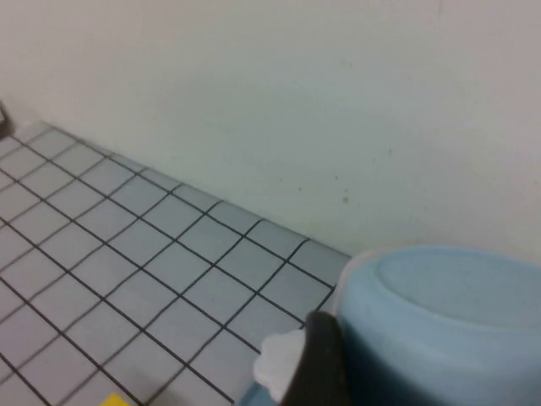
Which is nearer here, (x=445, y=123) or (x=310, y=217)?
(x=445, y=123)

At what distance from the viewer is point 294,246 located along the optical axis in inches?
16.94

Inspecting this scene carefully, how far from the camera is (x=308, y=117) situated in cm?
33.1

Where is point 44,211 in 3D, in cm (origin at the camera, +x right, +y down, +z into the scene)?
(-19.8, 0.3, 46.5)

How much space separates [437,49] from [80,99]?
35.9 cm

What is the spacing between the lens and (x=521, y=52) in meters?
0.226

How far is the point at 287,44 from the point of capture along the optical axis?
0.982ft

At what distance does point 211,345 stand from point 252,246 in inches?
3.89

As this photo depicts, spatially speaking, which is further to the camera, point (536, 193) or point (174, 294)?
point (174, 294)

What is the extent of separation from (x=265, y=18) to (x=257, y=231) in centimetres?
19.7

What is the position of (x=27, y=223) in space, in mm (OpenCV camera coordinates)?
(-209, 13, 456)

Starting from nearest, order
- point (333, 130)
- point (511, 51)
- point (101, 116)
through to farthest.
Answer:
point (511, 51)
point (333, 130)
point (101, 116)

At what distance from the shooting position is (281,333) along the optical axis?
0.372 m

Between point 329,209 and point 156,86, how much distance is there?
168mm

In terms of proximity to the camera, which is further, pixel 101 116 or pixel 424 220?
pixel 101 116

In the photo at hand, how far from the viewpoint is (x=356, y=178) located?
34.4 centimetres

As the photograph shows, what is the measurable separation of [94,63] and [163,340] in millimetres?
241

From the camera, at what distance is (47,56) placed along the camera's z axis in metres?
0.478

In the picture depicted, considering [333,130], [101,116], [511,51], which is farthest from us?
[101,116]

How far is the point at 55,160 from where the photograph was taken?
0.523 meters

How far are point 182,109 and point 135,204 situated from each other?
110 mm

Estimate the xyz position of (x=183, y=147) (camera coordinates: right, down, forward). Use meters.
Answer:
(-0.070, -0.054, 0.445)

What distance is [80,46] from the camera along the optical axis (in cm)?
43.4
